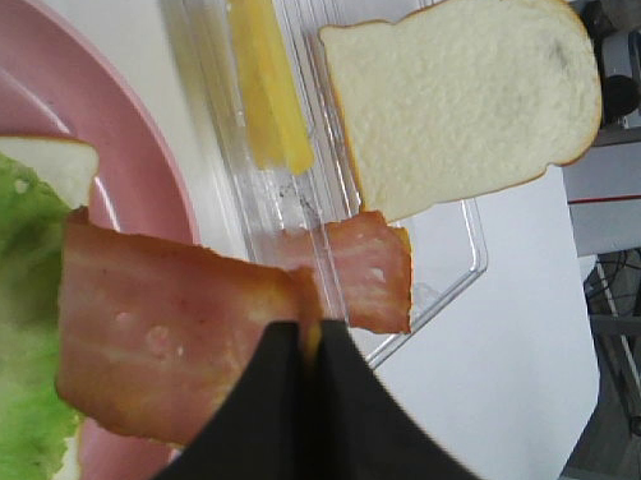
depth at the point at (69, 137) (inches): 8
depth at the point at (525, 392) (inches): 20
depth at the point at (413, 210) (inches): 13
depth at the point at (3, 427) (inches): 7
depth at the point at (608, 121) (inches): 127
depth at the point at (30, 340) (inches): 7
